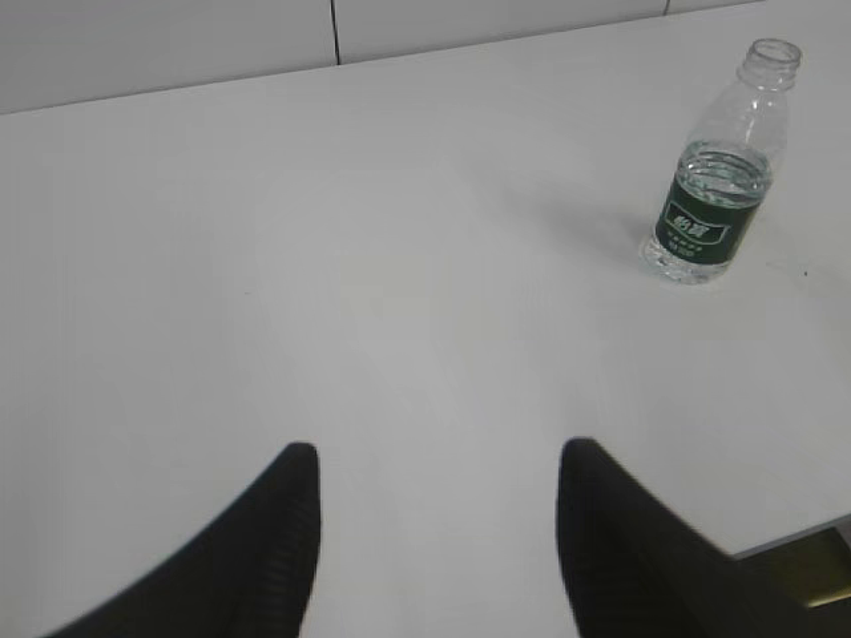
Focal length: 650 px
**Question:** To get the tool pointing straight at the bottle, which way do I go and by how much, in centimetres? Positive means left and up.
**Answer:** [-17.6, 1.3]

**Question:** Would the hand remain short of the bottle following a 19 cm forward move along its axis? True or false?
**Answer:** True

